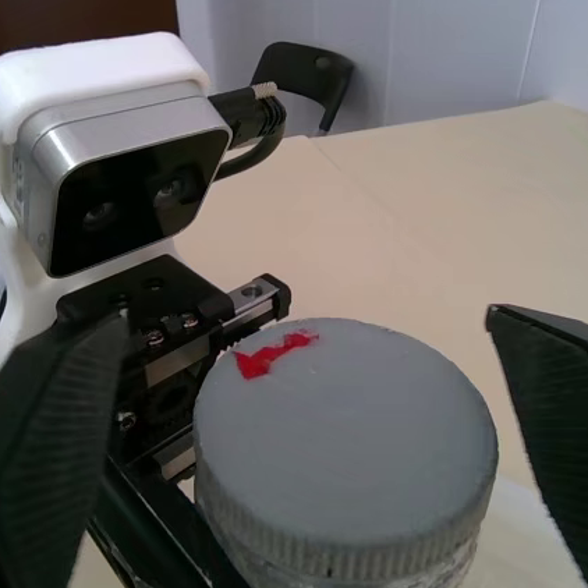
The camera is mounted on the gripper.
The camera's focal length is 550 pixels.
The physical width of the lid at (343, 431) comes out to 4.3 cm.
The z-distance from the camera to the lid at (343, 431) is 8.0 cm.
